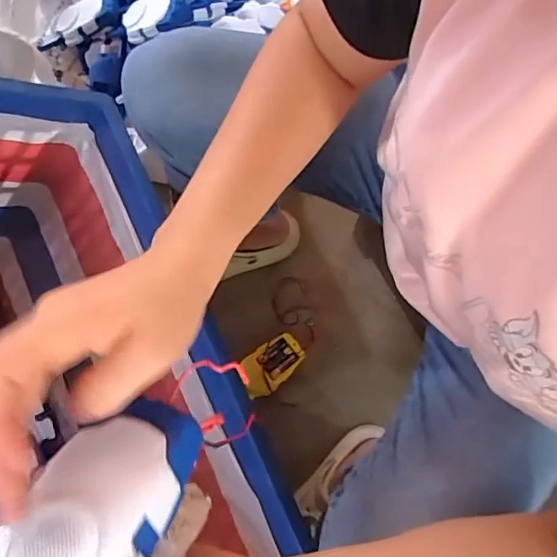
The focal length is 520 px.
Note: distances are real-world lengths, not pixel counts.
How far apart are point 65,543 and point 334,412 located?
607 millimetres

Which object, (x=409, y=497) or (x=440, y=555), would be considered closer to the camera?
(x=440, y=555)

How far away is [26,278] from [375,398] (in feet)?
1.788

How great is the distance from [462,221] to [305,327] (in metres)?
0.577

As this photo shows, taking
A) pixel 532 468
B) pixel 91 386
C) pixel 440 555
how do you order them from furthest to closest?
pixel 532 468 → pixel 440 555 → pixel 91 386

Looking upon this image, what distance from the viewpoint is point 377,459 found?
0.406 metres

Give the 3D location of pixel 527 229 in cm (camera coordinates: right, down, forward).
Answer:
(11.0, -2.1, 23.1)

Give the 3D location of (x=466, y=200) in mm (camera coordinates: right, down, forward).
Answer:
(89, -37, 248)

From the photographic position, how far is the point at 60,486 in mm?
238

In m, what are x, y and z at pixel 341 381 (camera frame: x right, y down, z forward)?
(0.097, 0.158, 0.806)

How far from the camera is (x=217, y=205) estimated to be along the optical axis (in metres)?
0.297

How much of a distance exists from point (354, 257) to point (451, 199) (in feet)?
1.976

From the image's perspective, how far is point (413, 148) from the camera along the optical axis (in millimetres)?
253

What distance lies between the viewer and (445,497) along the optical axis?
363mm

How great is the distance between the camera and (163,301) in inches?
10.05

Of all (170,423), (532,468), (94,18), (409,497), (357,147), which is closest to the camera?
(170,423)

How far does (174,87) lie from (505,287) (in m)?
0.304

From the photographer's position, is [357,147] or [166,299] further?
[357,147]

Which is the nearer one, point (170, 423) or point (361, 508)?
point (170, 423)

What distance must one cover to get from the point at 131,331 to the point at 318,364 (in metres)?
0.599

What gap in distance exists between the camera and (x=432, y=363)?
0.483 metres

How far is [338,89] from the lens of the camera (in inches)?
14.01

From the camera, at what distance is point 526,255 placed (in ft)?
0.772
